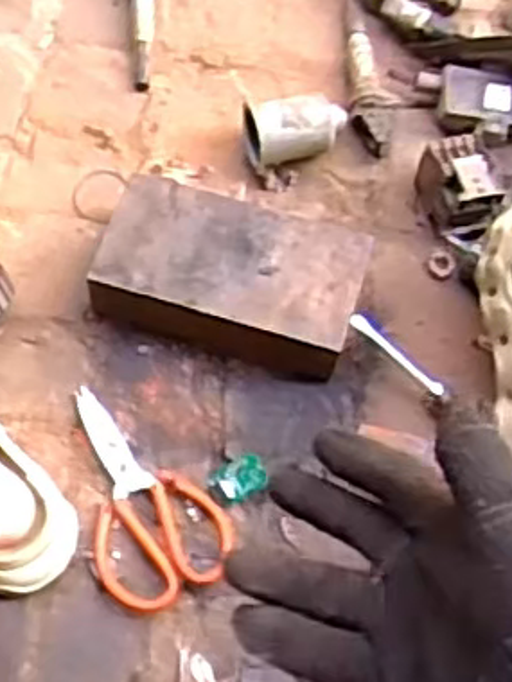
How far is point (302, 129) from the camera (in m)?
0.912
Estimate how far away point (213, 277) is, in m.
0.858
